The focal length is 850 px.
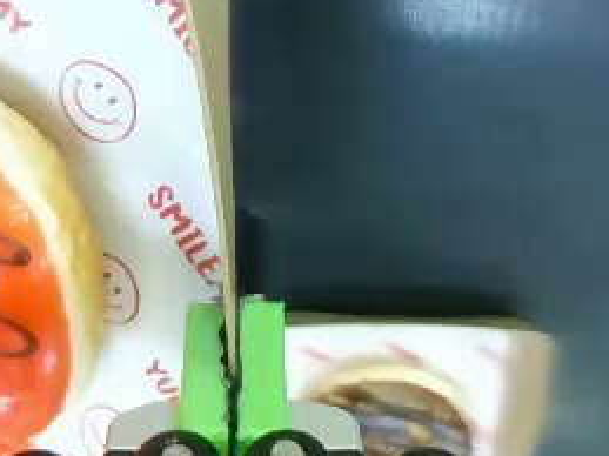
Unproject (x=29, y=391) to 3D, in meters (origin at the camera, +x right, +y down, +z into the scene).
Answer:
(-0.052, 0.033, 0.157)

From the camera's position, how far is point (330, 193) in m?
0.382

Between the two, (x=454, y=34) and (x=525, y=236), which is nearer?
(x=454, y=34)

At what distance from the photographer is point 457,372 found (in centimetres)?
39.1

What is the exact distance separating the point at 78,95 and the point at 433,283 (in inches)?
11.12

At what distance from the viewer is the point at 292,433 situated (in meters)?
0.111

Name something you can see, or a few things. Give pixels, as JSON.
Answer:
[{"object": "cardboard box", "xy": [189, 38]}]

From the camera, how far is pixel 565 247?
0.392 m

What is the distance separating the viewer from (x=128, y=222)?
0.153 m

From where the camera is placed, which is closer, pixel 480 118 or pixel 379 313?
pixel 480 118

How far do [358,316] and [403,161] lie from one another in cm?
8.0

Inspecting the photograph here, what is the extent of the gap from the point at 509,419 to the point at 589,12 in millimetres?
193

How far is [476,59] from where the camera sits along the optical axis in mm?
356

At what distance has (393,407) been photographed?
39.4cm

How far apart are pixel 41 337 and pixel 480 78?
0.258 metres

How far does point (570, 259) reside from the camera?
1.295ft

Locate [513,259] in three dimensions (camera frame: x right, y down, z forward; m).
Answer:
(0.099, 0.016, 0.395)
